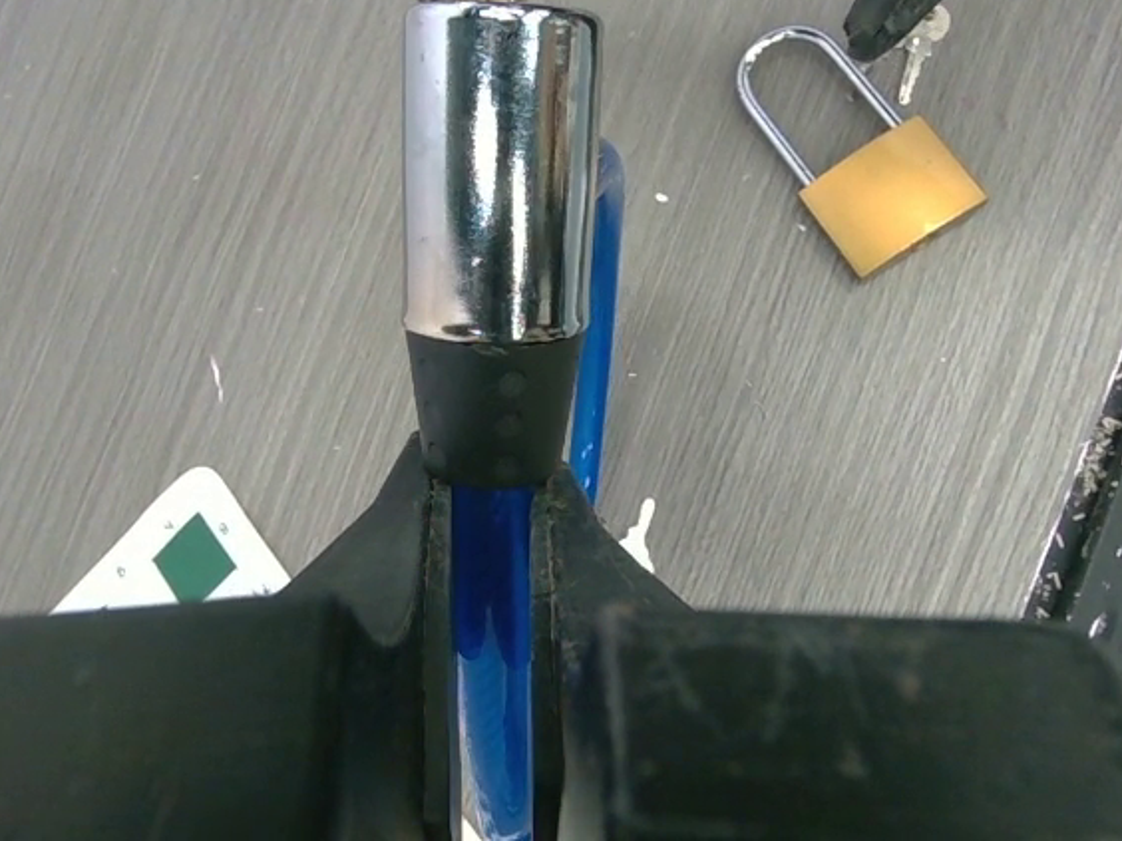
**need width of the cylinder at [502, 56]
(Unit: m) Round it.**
0.02 m

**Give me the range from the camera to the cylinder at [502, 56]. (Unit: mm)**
98 mm

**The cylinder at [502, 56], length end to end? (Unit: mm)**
39 mm

